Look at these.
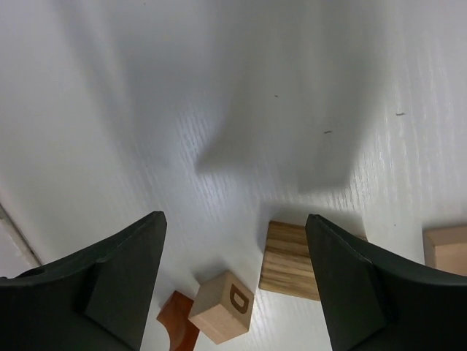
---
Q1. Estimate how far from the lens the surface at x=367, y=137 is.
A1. The surface at x=367, y=137 appears at a camera distance of 14.6 centimeters.

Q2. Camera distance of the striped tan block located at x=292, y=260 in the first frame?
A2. Along the camera's viewing axis, the striped tan block located at x=292, y=260 in the first frame is 15.3 centimeters out.

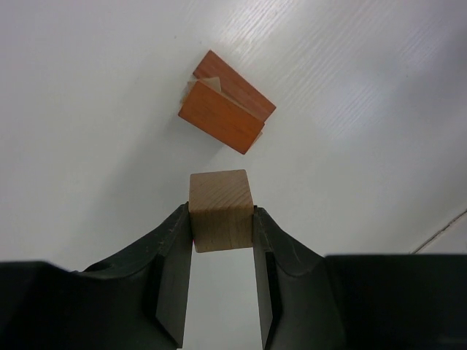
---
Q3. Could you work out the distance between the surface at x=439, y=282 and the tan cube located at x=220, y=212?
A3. From the surface at x=439, y=282 to the tan cube located at x=220, y=212 it is 10.5 centimeters.

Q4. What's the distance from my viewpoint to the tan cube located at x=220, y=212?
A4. In camera coordinates, the tan cube located at x=220, y=212 has a depth of 13.2 centimeters.

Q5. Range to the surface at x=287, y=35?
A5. The camera's distance to the surface at x=287, y=35 comes out to 28.8 centimeters.

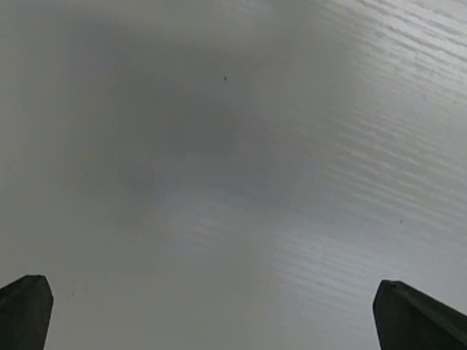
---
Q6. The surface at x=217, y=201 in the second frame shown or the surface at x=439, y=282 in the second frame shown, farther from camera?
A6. In terms of distance to the camera, between the surface at x=217, y=201 in the second frame shown and the surface at x=439, y=282 in the second frame shown the larger belongs to the surface at x=217, y=201 in the second frame shown.

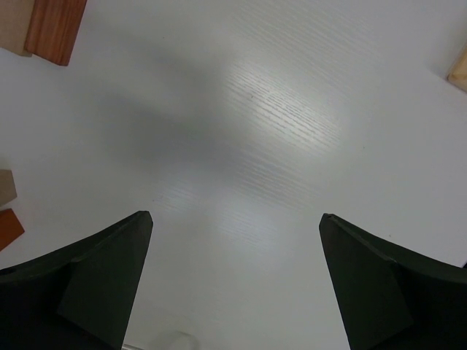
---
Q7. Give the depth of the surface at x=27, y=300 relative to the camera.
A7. Looking through the camera, the surface at x=27, y=300 is about 6.2 centimeters away.

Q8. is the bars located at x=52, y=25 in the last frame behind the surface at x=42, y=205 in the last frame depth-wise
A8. no

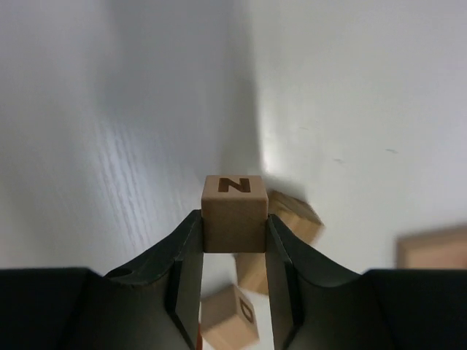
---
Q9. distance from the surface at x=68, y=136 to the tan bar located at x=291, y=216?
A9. A string stretched from the surface at x=68, y=136 to the tan bar located at x=291, y=216 would measure 13.5 centimeters.

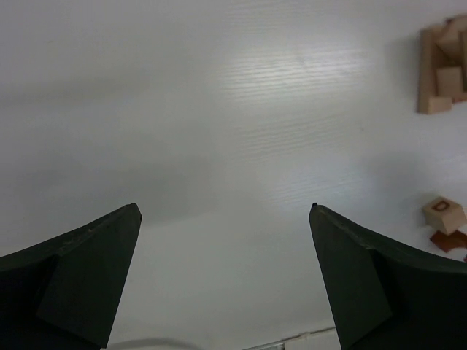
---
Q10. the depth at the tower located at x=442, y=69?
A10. The distance between the lens and the tower located at x=442, y=69 is 29.6 centimeters.

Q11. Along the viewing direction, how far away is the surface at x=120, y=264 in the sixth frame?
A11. The z-distance from the camera to the surface at x=120, y=264 in the sixth frame is 12.6 centimeters.

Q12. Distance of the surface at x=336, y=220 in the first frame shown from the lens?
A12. The camera's distance to the surface at x=336, y=220 in the first frame shown comes out to 17.0 centimeters.

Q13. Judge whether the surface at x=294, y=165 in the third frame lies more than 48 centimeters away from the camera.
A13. no

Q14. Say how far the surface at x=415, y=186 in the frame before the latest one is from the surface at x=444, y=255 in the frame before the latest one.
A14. The distance separating the surface at x=415, y=186 in the frame before the latest one and the surface at x=444, y=255 in the frame before the latest one is roughly 5.6 centimeters.

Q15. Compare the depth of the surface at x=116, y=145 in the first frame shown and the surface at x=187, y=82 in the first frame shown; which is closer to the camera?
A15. For the surface at x=116, y=145 in the first frame shown versus the surface at x=187, y=82 in the first frame shown, closer to the camera is the surface at x=187, y=82 in the first frame shown.

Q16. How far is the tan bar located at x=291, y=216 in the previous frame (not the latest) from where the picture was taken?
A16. Along the camera's viewing axis, the tan bar located at x=291, y=216 in the previous frame (not the latest) is 16.2 centimeters out.

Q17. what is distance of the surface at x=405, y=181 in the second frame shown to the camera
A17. The surface at x=405, y=181 in the second frame shown has a depth from the camera of 35.5 centimeters.

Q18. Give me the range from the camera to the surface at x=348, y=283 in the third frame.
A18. Measured from the camera, the surface at x=348, y=283 in the third frame is 28.7 centimeters away.

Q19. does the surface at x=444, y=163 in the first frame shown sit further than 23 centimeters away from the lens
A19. no

